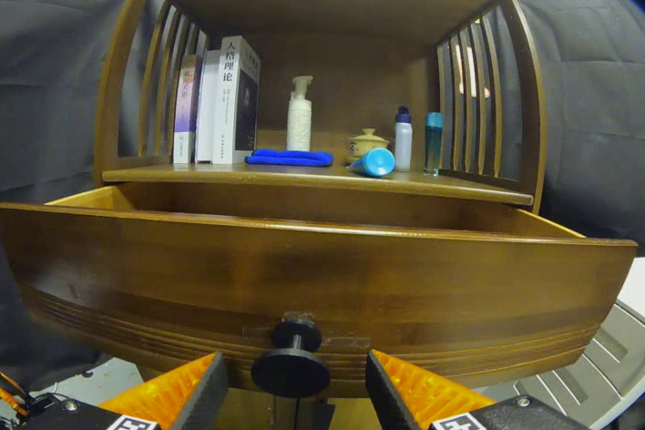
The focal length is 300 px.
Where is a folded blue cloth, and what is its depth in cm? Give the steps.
Location: (289, 158)
Endpoints: (249, 156), (333, 160)
Apparent span = √((333 − 249)² + (160 − 156)²) = 84 px
Real span ≈ 13.8 cm
Depth = focal length × real span ÷ apparent span = 300 × 13.8 ÷ 84 = 49.3 cm
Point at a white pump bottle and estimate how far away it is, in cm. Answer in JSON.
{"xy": [299, 113], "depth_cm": 49.3}
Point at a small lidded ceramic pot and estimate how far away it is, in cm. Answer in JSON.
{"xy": [366, 142], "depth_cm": 48.4}
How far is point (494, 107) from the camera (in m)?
0.331
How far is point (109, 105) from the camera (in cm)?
28.2
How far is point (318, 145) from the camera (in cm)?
60.9
